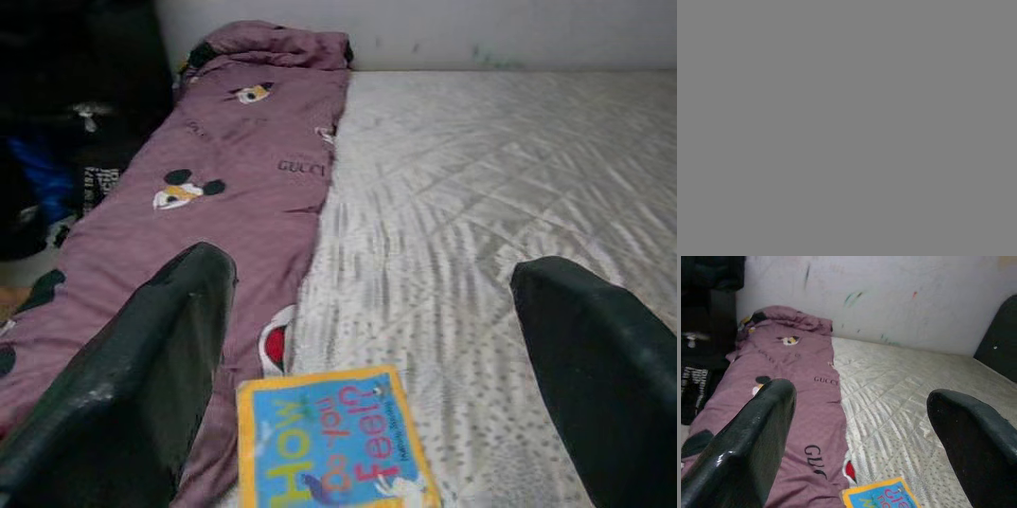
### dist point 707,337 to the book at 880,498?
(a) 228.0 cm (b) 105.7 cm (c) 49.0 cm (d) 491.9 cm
(b)

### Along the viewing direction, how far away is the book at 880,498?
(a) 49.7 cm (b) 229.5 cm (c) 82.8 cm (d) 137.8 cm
(a)

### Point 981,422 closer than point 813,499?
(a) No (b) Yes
(b)

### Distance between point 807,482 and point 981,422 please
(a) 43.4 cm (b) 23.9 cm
(a)

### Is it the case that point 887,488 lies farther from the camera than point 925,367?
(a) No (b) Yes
(a)

